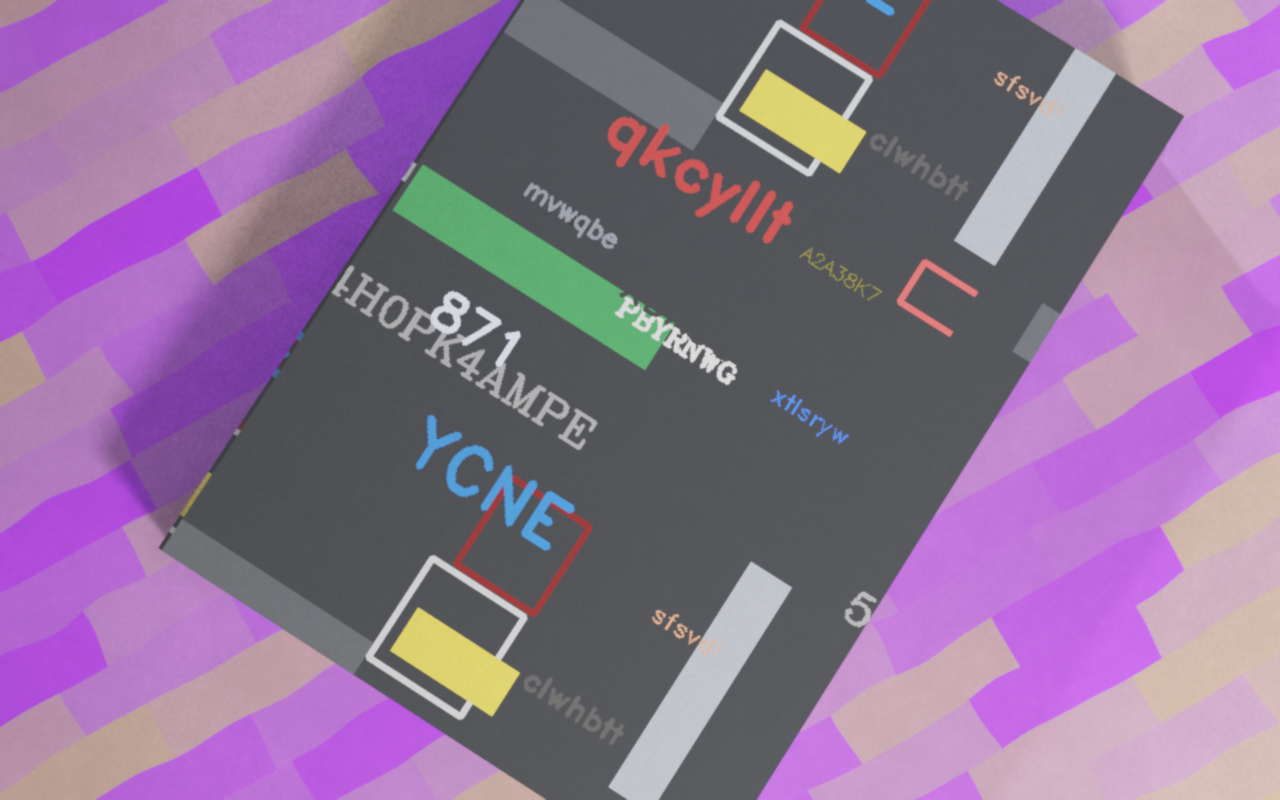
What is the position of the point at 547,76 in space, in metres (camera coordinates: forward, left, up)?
(0.471, 0.018, 0.063)

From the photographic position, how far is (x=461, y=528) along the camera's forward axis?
461mm

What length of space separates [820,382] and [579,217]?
0.056 metres

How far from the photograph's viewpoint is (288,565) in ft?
1.509

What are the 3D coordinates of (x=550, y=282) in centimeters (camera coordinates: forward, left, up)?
(46.6, 1.7, 2.3)

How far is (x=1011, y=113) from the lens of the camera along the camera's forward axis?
0.470 metres

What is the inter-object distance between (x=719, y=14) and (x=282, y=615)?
0.468 feet

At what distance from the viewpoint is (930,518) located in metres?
0.462

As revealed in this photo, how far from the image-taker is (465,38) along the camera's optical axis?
0.493 m

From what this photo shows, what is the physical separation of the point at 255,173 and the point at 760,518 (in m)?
0.124

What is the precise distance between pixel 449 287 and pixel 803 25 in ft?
0.280

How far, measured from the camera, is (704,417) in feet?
1.520

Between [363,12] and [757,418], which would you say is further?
[363,12]

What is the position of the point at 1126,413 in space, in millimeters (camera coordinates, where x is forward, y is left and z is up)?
(485, -97, -3)

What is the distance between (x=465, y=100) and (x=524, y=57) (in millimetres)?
14

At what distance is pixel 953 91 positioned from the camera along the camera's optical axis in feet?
1.544

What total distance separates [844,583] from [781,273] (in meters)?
0.060

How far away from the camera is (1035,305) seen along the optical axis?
0.466 m

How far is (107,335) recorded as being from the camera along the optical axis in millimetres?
486
